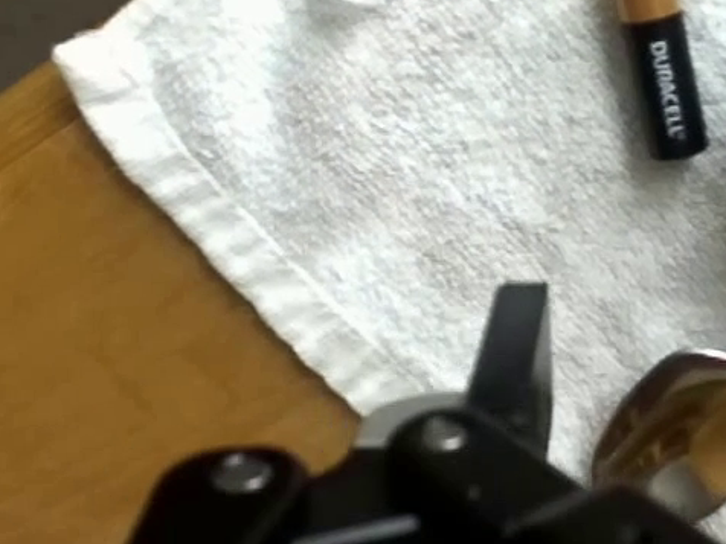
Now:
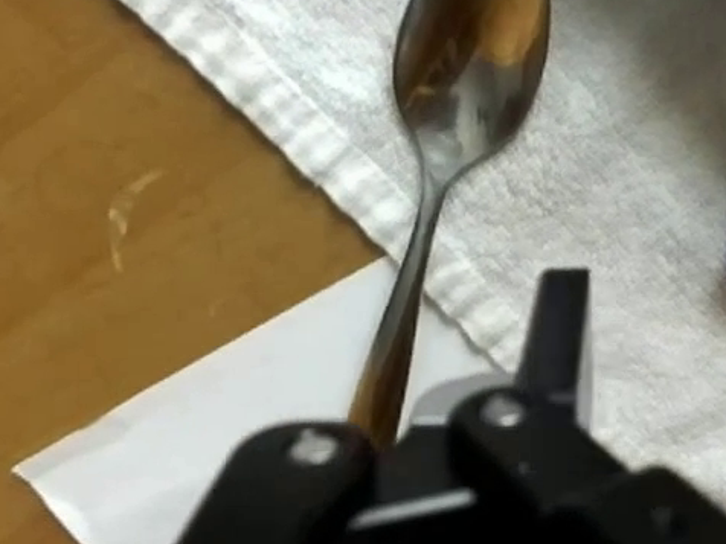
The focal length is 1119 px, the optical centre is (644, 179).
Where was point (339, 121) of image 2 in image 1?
hidden
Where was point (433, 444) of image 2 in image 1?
on the gripper
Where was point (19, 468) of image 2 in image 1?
out of view
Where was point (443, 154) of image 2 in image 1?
hidden
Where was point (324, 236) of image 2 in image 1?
out of view
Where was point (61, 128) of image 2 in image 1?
hidden
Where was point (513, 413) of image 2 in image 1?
on the gripper
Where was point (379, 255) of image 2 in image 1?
out of view
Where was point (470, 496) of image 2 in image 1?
on the gripper
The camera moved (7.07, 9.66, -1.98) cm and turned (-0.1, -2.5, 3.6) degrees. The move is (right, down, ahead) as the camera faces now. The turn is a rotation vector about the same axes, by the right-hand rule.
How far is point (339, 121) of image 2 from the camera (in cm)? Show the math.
In image 1: hidden, so can't triangulate
Depth ≈ 30.8 cm
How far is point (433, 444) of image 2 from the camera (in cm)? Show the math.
In image 1: it moves with the camera, so can't triangulate
Depth ≈ 12.1 cm
